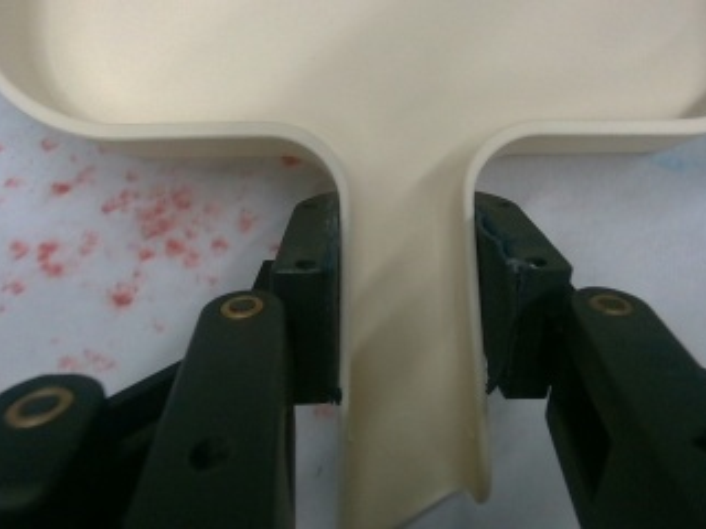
Point x=109, y=38 appears at a camera distance of 112 millimetres.
Point x=369, y=503 sits 94 millimetres from the camera.
The camera's distance to point x=45, y=69 comes out to 108 millimetres.
Depth comparison of point x=16, y=311 and point x=206, y=488: the farther is point x=16, y=311.
